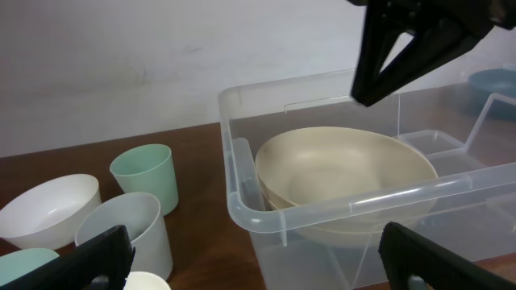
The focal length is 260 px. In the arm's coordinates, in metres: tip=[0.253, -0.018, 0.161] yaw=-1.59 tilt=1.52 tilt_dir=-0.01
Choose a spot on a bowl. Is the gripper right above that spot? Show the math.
Bowl: pixel (339, 168)
Where the gripper would land: below the picture
Offset right in the picture ≈ 0.097 m
Offset up in the picture ≈ 0.240 m
Picture right, in the arm's axes = (cos(yaw), sin(yaw)) = (cos(-1.59), sin(-1.59)) = (-0.019, -1.000)
Picture up, in the arm's axes = (-sin(yaw), cos(yaw)) = (1.000, -0.019)
Move = offset right × picture right + offset up × picture up = 0.097 × (-0.019, -1.000) + 0.240 × (1.000, -0.019) = (0.238, -0.102) m
Goal = tip + move = (0.253, -0.018) + (0.238, -0.102) = (0.491, -0.120) m
Length of the move = √(0.238² + (-0.102)²) = 0.259 m
Lined up (within 0.02 m)? 0.259 ≥ 0.02, so no
